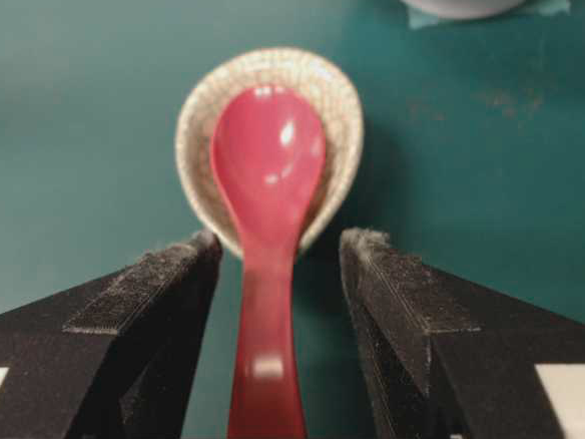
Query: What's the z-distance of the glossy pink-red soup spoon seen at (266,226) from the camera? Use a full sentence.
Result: The glossy pink-red soup spoon seen at (266,226) sits 198mm from the camera.
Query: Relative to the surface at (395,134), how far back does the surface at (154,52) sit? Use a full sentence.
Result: The depth offset of the surface at (154,52) relative to the surface at (395,134) is 47mm.
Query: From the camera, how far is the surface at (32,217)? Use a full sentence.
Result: Seen from the camera, the surface at (32,217) lies at a depth of 245mm.
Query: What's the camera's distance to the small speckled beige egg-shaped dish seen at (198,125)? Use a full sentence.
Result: The small speckled beige egg-shaped dish seen at (198,125) lies at roughly 230mm from the camera.
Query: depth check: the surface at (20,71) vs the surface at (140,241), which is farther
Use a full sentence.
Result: Between the surface at (20,71) and the surface at (140,241), the object deeper in the scene is the surface at (20,71).
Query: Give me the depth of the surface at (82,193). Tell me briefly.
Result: The surface at (82,193) is at a depth of 249mm.
